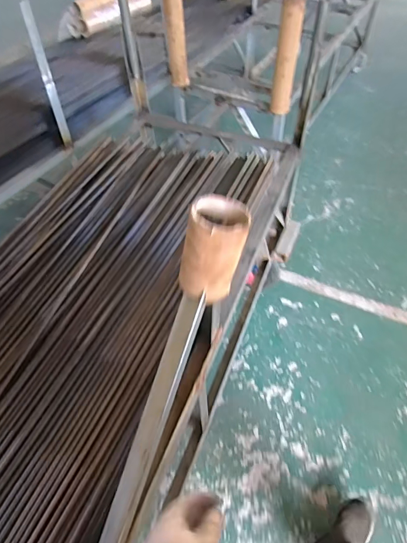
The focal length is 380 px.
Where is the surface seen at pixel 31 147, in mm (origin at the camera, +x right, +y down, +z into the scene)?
(-735, -532, 1608)

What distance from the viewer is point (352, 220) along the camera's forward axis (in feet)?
7.29

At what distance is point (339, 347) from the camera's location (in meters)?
1.73

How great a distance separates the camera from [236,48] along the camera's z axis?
248.5cm

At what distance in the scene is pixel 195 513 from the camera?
49.3 centimetres

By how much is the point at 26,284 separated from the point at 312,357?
127.8cm

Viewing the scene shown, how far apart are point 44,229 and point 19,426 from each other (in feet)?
1.64

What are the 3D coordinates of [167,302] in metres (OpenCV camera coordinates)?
(-0.071, 0.061, 0.741)

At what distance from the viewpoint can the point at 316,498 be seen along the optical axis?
1.35m

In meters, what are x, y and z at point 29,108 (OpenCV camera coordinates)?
(-0.767, -0.718, 1.651)

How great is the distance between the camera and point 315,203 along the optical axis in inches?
90.55

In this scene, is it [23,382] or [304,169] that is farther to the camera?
[304,169]

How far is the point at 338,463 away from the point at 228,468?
41.7cm

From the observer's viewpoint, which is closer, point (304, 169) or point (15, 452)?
point (15, 452)

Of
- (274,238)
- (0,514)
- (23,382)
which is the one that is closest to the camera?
(0,514)

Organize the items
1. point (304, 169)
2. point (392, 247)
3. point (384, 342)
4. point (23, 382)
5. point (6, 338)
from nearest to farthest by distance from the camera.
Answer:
point (23, 382)
point (6, 338)
point (384, 342)
point (392, 247)
point (304, 169)

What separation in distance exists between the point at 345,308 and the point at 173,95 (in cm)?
146.3

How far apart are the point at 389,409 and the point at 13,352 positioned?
1.47 metres

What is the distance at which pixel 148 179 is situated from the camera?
1020mm

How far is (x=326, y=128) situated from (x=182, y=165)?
191.6 centimetres

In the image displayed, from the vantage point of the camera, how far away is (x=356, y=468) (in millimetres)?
1399

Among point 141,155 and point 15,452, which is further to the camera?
point 141,155

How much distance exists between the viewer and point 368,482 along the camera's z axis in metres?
1.37
